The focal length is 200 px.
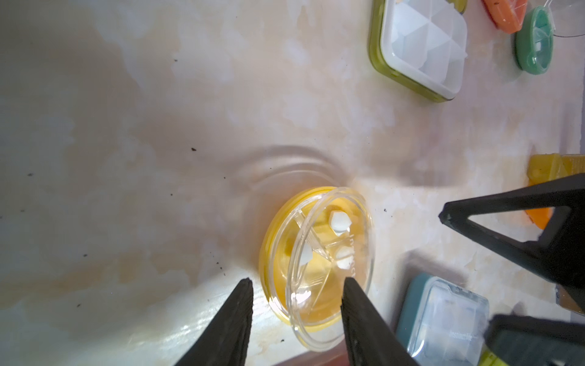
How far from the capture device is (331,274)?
11.9 centimetres

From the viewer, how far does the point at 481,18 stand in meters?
0.216

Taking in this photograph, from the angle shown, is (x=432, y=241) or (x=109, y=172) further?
(x=432, y=241)

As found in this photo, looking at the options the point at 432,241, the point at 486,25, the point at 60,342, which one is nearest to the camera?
the point at 60,342

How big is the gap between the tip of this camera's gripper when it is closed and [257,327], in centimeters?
4.0

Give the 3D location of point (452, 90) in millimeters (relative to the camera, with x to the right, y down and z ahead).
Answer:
(134, -69, 171)

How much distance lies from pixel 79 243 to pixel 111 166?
31mm

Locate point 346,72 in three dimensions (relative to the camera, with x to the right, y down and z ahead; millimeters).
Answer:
(36, -66, 137)

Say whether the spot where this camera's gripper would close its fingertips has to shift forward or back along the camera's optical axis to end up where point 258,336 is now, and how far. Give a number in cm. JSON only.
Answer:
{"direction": "forward", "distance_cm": 2.0}

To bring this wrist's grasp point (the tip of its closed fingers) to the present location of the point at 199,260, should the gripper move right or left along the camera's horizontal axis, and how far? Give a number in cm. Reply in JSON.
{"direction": "left", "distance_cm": 4.6}

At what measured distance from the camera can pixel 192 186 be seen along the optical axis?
3.84 inches

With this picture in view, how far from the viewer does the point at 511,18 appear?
21.4 centimetres

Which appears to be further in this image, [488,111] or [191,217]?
[488,111]

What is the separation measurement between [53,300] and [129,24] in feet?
0.348

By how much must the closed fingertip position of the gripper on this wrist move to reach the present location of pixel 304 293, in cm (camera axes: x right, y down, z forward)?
(0.6, 0.7, 1.4)

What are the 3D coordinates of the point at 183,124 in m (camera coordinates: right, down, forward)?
(-0.051, -0.023, 0.095)

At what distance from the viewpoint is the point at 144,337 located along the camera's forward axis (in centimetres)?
9.1

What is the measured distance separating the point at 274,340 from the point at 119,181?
11.3 centimetres

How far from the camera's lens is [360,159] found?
145 mm

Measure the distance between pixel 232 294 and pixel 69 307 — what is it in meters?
0.063

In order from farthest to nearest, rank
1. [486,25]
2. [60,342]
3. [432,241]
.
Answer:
[486,25], [432,241], [60,342]

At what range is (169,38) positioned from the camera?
91 mm

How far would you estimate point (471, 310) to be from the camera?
7.38 inches

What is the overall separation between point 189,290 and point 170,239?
2.5 cm

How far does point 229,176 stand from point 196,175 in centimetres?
1.6

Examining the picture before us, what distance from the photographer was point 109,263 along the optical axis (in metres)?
0.085
